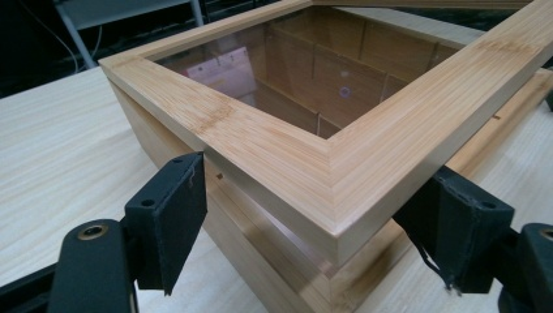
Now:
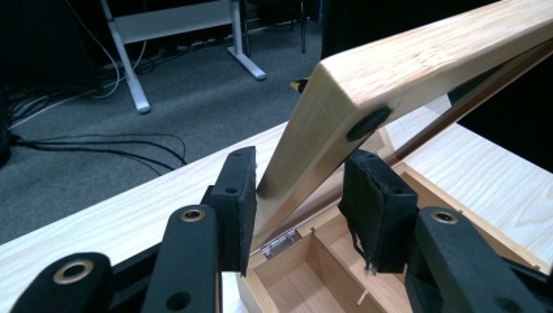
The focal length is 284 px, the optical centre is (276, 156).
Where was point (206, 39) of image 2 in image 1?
[167, 25]
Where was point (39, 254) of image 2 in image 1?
out of view
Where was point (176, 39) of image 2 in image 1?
[136, 28]
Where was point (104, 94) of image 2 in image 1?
hidden
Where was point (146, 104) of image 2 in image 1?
hidden
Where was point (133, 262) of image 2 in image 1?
on the gripper
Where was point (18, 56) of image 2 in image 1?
out of view
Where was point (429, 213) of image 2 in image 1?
on the gripper
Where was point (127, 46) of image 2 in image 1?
[81, 32]
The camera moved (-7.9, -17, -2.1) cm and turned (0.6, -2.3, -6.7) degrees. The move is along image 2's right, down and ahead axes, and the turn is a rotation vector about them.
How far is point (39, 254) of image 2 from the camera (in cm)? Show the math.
In image 1: out of view, so can't triangulate
Estimated depth ≈ 33.0 cm
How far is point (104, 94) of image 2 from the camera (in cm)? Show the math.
In image 1: hidden, so can't triangulate
Estimated depth ≈ 179.4 cm
